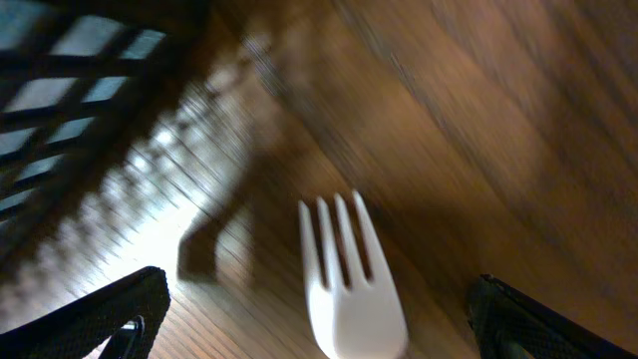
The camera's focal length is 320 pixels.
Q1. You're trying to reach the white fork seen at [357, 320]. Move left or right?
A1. right

